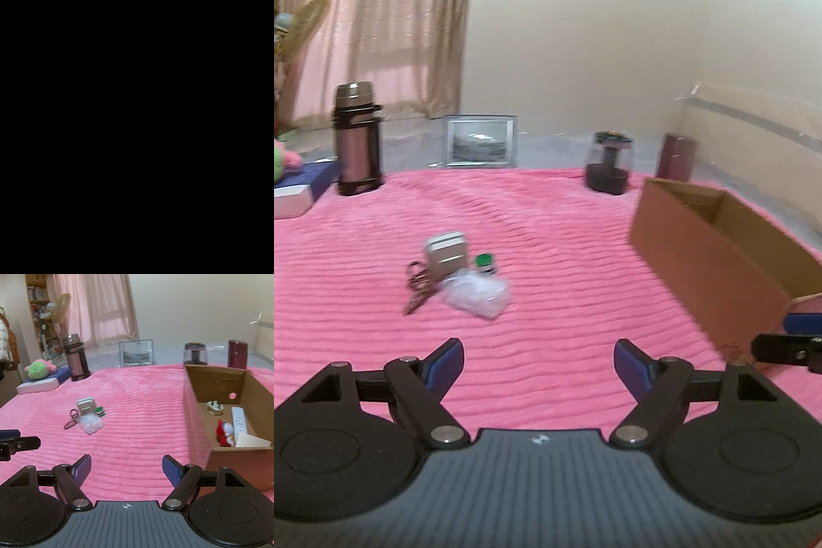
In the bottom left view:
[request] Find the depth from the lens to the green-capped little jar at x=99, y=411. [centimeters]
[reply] That's 50.1 cm.
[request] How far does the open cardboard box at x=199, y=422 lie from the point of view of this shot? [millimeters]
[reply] It's about 239 mm away.
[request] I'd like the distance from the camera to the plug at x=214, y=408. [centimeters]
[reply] About 43.5 cm.
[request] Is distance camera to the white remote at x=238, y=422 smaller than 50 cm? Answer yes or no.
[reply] yes
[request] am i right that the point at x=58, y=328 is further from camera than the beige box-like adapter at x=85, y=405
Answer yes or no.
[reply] yes
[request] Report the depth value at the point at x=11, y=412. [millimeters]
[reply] The point at x=11, y=412 sits about 670 mm away.
